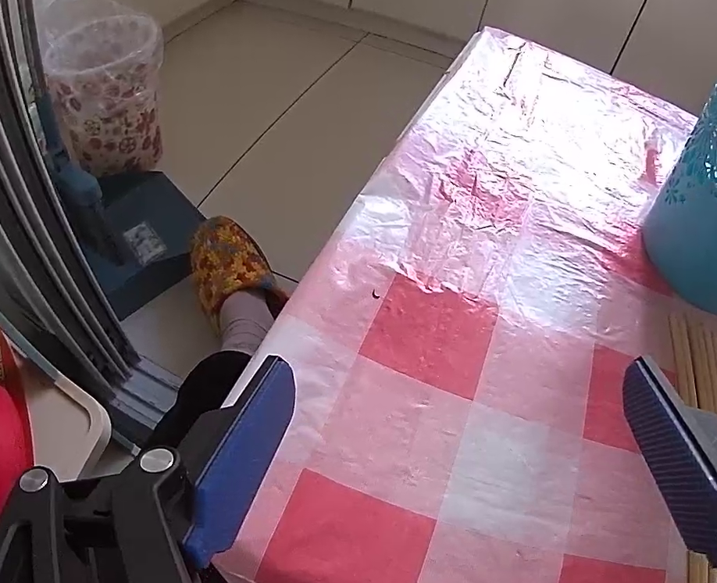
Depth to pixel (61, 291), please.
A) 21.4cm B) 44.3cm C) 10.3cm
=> B
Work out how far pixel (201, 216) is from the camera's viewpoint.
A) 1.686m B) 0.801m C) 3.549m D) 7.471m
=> B
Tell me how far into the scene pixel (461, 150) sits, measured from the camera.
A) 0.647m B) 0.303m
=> B
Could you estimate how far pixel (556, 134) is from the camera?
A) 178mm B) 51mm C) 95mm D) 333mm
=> D
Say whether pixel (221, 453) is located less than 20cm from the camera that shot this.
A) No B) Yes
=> B
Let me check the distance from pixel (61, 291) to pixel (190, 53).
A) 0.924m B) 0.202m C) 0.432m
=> A
